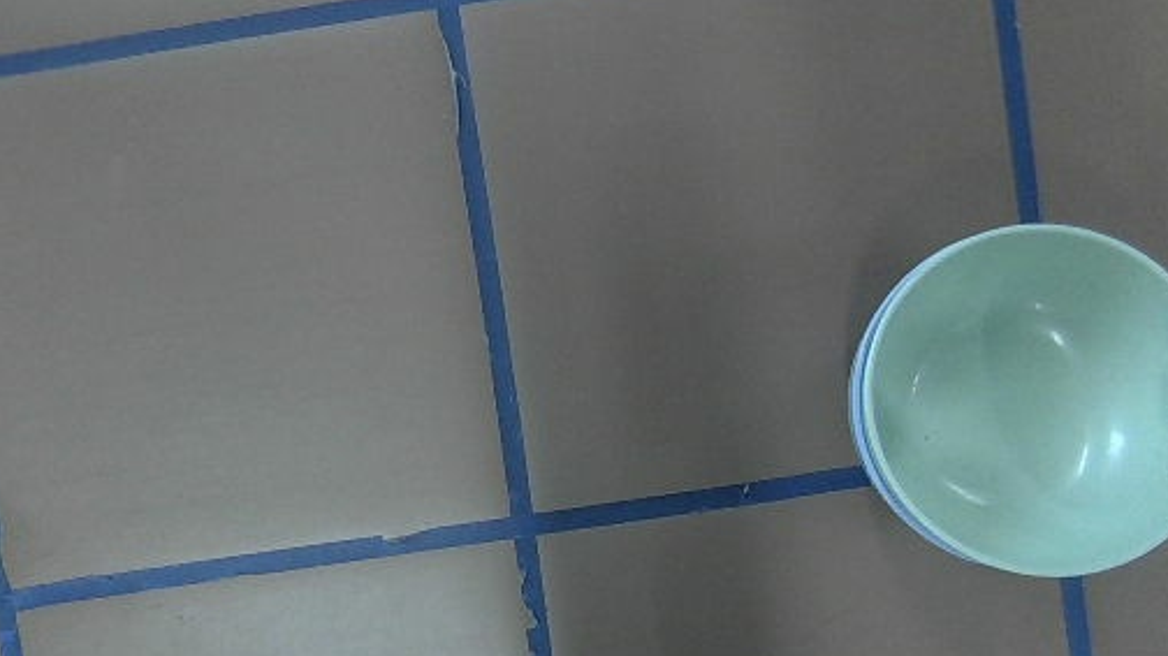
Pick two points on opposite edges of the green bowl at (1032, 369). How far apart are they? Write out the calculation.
True size: about 13.4 cm
Opposite edges: (1035, 226), (1035, 573)
Size in pixels = 573 - 226 = 347 px
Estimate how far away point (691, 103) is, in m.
0.473
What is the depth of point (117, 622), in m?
0.485
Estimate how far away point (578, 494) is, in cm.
48.0
